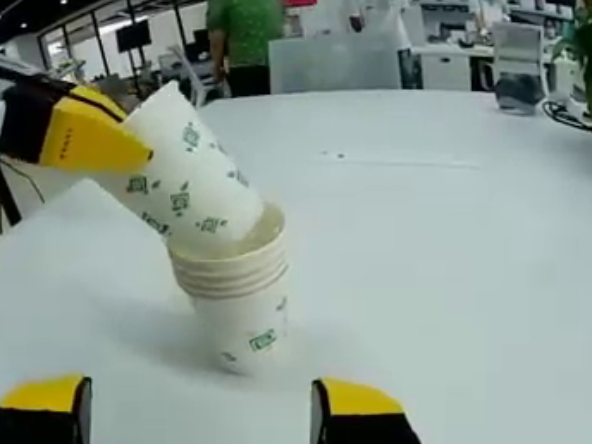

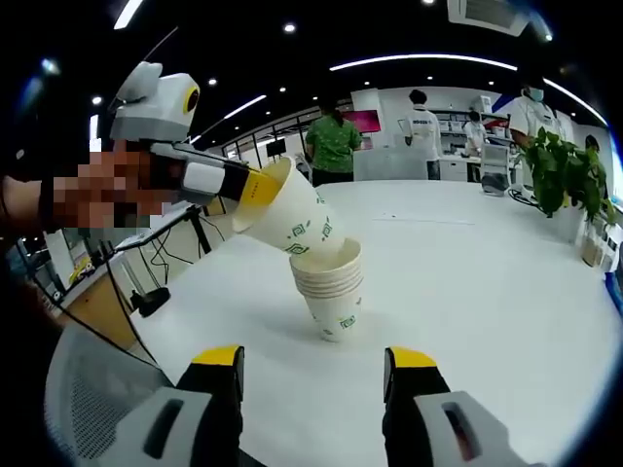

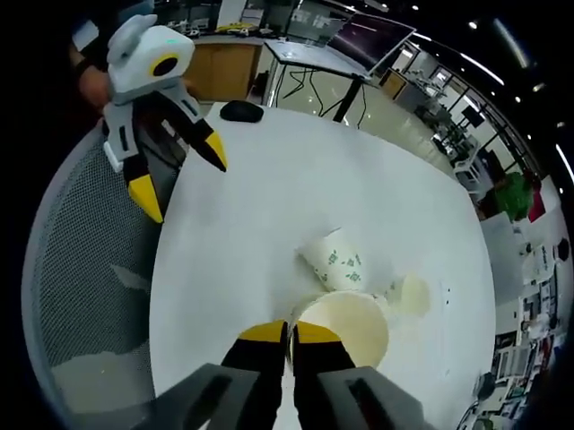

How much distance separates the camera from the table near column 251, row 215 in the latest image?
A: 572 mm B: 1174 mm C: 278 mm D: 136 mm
C: 278 mm
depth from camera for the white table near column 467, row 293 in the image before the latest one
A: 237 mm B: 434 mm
A: 237 mm
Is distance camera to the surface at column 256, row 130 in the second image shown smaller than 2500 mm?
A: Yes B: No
B: No
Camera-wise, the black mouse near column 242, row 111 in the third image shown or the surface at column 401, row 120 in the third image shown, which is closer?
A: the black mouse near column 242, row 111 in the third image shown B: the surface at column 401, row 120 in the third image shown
A: the black mouse near column 242, row 111 in the third image shown
